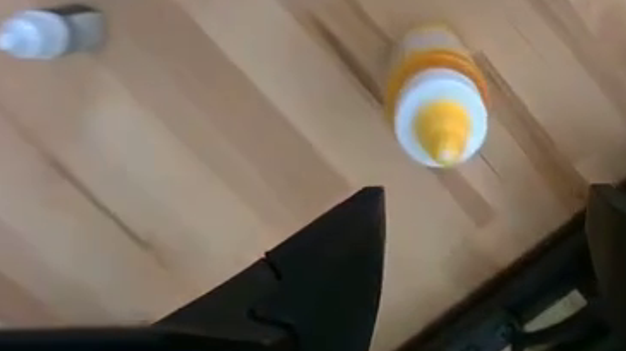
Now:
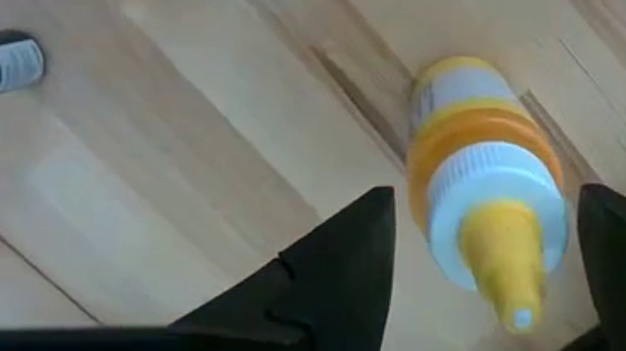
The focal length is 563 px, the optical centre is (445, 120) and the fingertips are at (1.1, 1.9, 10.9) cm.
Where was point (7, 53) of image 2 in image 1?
[79, 21]
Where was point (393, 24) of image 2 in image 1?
[375, 0]
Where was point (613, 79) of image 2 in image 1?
[547, 45]
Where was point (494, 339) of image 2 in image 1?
[460, 255]
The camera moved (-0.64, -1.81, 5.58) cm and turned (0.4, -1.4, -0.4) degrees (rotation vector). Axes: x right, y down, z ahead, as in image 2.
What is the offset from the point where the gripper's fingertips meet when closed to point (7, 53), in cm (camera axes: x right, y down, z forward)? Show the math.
Match in image 1: (79, 21)
Lens distortion: small
Corrected for the turn = (79, 21) rotated by (-0.4, 1.4, 0.4) degrees = (99, 24)
Shift in x = 99 - 7 = 92 px
Pixels from centre = 99 - 445 = -346 px
Depth = (focal length * move right - pixels from centre * move ahead) / shift = (563 * (-0.64) - (-346) * 5.58) / 92 = (-360.32 - (-1930.68)) / 92 = 1570.36 / 92 = 17.1 cm
Right of the camera: about -13.5 cm
Down from the camera: about -2.1 cm
From the fingertips = (right, down, depth) - fingertips = (-13.5, -2.1, 17.1) - (1.1, 1.9, 10.9) = (-14.6, -4.0, 6.2) cm
Between the fingers? no
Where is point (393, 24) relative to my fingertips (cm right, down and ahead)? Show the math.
Match in image 1: (375, 0)
Lens distortion: small
Corrected for the turn = (375, 0) rotated by (-0.4, 1.4, 0.4) degrees = (390, 4)
Shift in y = 4 - 24 = -20 px
Pixels from centre = 4 - 120 = -116 px
Depth = (focal length * move down - pixels from centre * move ahead) / shift = (563 * (-1.81) - (-116) * 5.58) / (-20) = (-1019.03 - (-647.28)) / (-20) = -371.75 / (-20) = 18.6 cm
Right of the camera = (x - centre x) * depth / focal length = (393 - 445) * 18.6 / 563 = -1.7 cm
Down from the camera = (y - centre y) * depth / focal length = (24 - 120) * 18.6 / 563 = -3.2 cm
From the fingertips = (right, down, depth) - fingertips = (-1.7, -3.2, 18.6) - (1.1, 1.9, 10.9) = (-2.8, -5.1, 7.7) cm
Between the fingers? no
